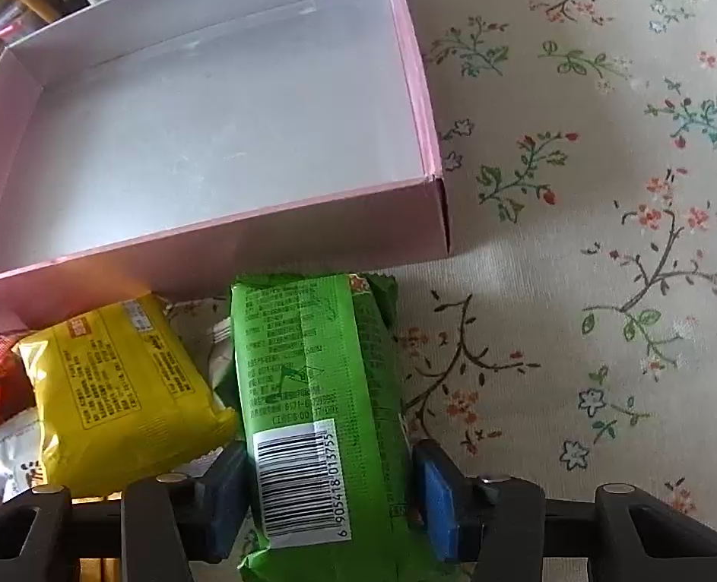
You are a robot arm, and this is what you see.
**Estimate the distance between the camera and the green snack packet at pixel <322, 400>. Round it.**
approximately 13 cm

**Could you check if the spot at <414, 112> is closer to the camera than 40 cm? (Y/N)**
Y

**Are the camera and the yellow packet at pixel <120, 393> separated by more than 40 cm? (Y/N)**
N

**What's the distance from my viewpoint to the empty pink box at pixel <196, 264>? Round it.**
approximately 19 cm

